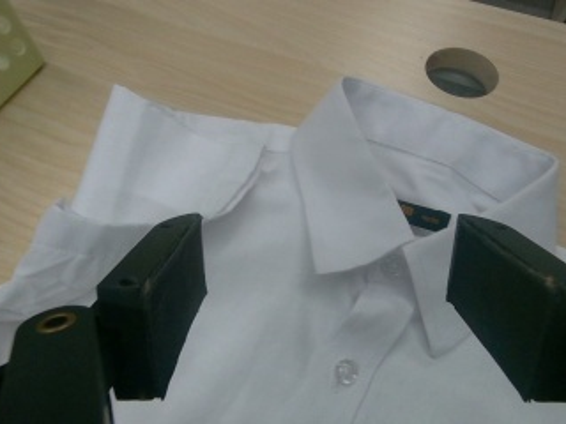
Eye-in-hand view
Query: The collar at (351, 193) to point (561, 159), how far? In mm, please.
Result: approx. 141 mm
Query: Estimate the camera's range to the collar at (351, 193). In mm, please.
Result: approx. 189 mm
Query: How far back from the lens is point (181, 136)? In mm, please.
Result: approx. 230 mm
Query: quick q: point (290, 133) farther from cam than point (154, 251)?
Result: yes
